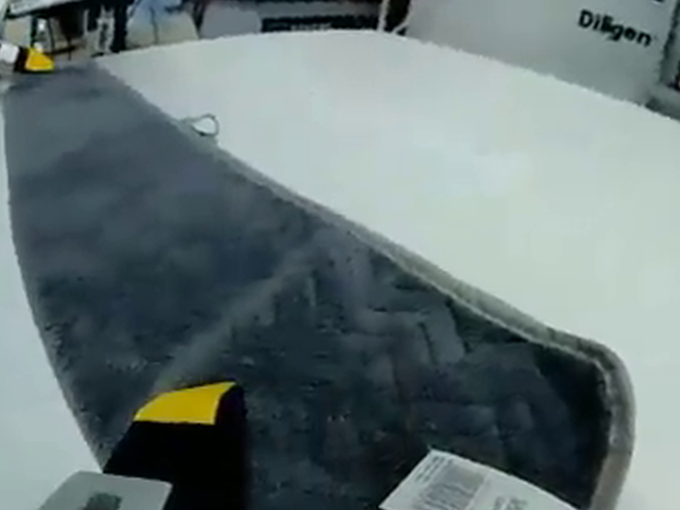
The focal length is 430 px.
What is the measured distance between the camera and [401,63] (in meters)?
0.688

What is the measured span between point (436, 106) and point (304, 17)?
2096 millimetres

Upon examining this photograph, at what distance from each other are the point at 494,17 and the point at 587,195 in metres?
2.511

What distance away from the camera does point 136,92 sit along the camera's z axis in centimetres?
46.3

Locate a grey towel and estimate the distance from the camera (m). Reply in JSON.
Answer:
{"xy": [260, 304], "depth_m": 0.180}

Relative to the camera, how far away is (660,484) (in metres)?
0.108

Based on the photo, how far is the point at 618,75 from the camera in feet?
6.243

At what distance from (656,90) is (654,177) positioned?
1610 millimetres

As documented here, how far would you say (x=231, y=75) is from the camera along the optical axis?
53.7 cm

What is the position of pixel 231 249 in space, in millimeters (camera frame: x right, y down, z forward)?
(-55, -1, 211)

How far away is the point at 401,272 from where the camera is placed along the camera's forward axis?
20.0cm

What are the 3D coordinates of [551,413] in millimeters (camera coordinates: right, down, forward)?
(67, 56, 126)

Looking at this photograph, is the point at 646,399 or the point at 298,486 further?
the point at 646,399

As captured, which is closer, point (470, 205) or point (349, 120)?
point (470, 205)

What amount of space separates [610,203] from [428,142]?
0.560ft

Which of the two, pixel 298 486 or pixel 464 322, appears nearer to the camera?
pixel 298 486

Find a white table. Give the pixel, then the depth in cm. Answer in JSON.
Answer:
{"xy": [646, 203], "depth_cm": 29.7}

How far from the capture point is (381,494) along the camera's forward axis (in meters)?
0.110

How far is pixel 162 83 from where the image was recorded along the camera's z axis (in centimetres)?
49.9
